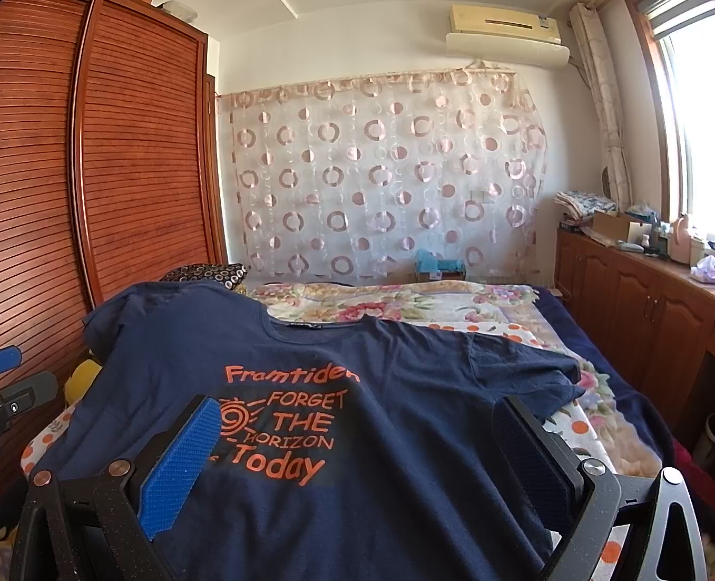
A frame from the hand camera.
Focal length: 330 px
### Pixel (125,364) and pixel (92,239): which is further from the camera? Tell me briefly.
Farther: pixel (92,239)

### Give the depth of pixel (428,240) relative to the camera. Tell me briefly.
2.194 meters or so.

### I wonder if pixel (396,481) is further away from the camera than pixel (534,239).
no

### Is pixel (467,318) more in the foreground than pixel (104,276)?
no

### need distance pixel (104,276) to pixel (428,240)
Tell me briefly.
Approximately 1.896 meters.

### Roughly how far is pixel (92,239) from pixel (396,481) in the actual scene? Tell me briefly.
I get 1.021 meters.

